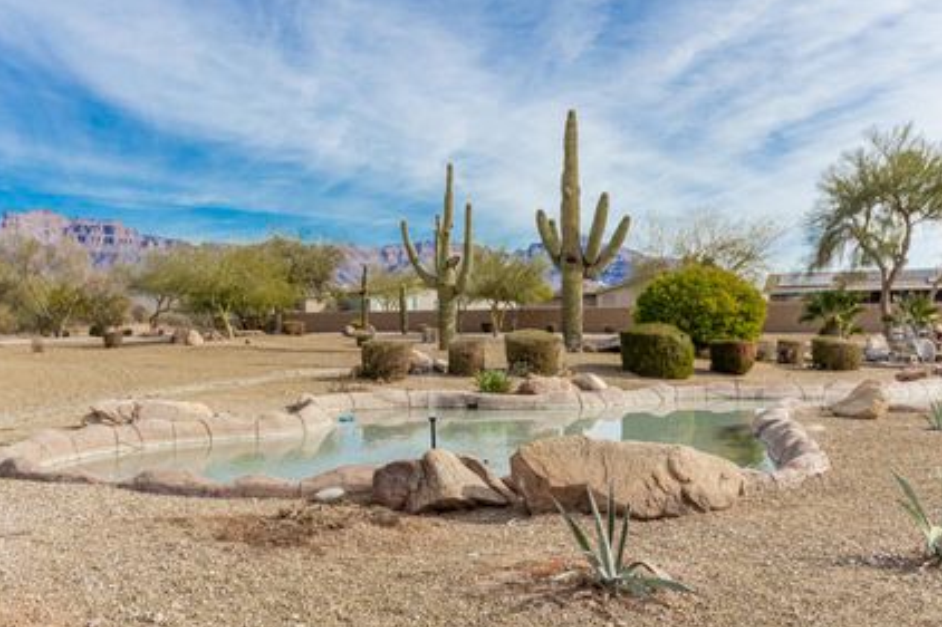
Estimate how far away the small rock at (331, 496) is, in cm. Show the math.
Edges: (312, 495), (347, 495)
Actual span: about 27.9 cm
Span in pixels = 347 - 312 = 35 px
Focal length: about 810 px
Depth = focal length * actual span / span in pixels = 810 * 27.9 / 35 = 645.7 cm
